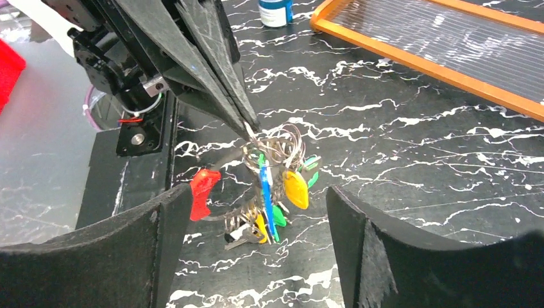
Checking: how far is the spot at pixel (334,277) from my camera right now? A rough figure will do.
30 cm
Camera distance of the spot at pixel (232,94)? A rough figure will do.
16 cm
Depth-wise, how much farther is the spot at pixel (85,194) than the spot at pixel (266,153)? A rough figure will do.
22 cm
